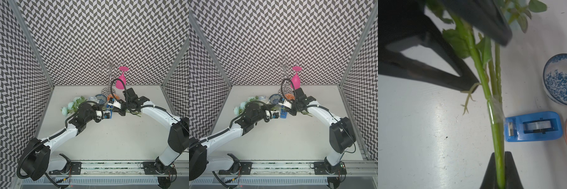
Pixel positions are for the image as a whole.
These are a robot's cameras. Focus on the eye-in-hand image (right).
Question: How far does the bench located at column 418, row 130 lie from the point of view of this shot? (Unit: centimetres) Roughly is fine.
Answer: About 27 centimetres.

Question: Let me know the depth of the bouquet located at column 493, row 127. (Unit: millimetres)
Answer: 70 millimetres or so.

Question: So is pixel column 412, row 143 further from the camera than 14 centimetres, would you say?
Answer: Yep

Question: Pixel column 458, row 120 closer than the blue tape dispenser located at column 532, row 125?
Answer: Nope

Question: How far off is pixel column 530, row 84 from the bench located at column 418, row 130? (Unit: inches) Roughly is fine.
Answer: Best guess: 12 inches.

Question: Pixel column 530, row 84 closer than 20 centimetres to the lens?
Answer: Nope

